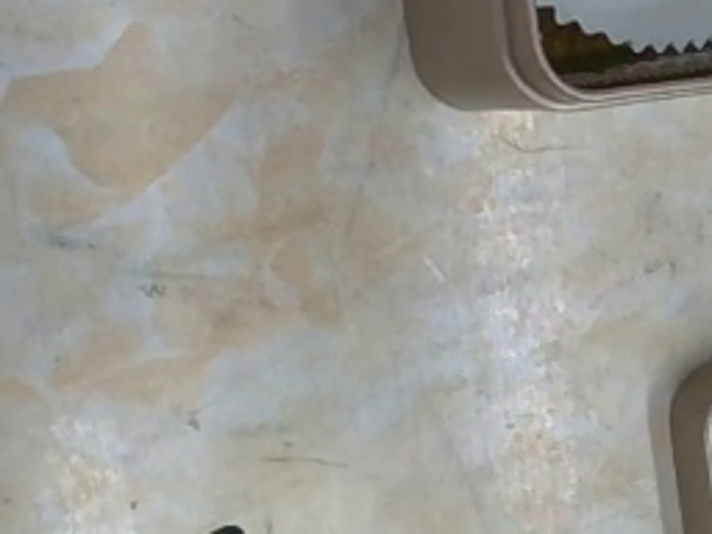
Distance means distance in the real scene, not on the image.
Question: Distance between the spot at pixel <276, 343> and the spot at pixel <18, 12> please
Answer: 8.3 centimeters

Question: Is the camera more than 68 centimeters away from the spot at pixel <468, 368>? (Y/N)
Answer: N

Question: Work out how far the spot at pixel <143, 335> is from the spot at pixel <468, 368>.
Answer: 7.4 centimeters

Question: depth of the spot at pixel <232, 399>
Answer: 27.4 centimeters

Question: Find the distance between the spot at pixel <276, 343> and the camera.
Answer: 27.6 centimeters

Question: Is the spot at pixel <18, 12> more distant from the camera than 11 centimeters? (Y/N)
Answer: Y

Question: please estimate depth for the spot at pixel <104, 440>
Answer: 26.8 centimeters

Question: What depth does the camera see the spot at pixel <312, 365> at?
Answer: 27.8 centimeters

